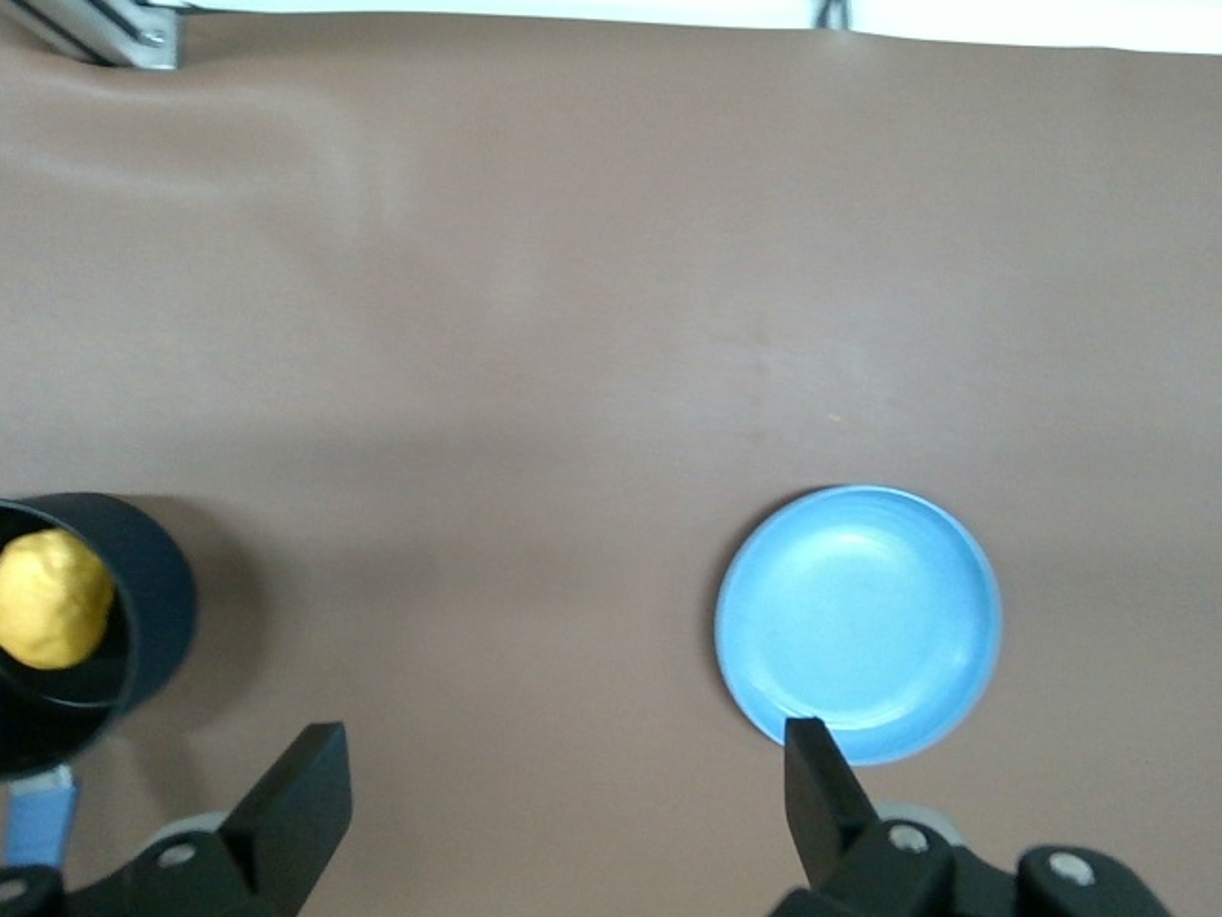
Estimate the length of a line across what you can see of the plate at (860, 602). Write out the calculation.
Physical size ≈ 20.2 cm
Edges: (722, 583), (996, 660)
Apparent size = sqrt((996 - 722)^2 + (660 - 583)^2) = 285 px
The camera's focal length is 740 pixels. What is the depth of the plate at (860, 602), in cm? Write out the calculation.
Distance = focal length * physical size / apparent size = 740 * 20.2 / 285 = 52.4 cm
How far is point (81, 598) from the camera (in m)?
0.472
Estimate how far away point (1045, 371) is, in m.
0.523
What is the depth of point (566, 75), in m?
0.501
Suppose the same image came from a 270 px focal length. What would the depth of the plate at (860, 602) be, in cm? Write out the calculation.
Distance = focal length * physical size / apparent size = 270 * 20.2 / 285 = 19.1 cm
